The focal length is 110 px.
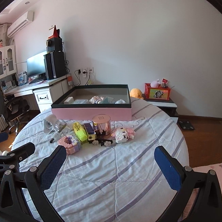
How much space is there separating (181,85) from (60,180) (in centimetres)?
172.8

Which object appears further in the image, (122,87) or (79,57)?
(79,57)

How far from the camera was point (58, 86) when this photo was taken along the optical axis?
117.5 cm

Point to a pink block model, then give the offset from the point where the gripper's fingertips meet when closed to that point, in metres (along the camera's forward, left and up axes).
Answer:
(69, 143), offset (0.098, 0.095, -0.032)

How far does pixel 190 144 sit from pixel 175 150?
122.8cm

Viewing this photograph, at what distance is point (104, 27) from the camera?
3.594ft

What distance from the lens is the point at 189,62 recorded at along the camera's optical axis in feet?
3.67

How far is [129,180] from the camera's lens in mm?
153

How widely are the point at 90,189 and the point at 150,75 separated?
4.810ft

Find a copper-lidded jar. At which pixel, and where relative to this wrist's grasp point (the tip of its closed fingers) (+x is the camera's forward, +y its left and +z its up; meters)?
(102,125), offset (0.116, 0.019, 0.010)

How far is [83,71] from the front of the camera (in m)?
1.41

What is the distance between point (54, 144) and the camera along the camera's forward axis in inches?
9.29

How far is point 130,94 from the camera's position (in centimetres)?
122.6

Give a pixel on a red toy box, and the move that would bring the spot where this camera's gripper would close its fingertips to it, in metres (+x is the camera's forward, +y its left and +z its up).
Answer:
(157,93), offset (1.094, -0.588, 0.271)

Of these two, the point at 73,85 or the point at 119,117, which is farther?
the point at 73,85

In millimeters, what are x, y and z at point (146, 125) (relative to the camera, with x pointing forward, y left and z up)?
(294, -103, -42)

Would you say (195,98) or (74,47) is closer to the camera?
(74,47)

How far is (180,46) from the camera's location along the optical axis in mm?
1047

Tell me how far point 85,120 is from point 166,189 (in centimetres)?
29.8

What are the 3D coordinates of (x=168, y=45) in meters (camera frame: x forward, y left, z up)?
(1.084, -0.784, 0.920)
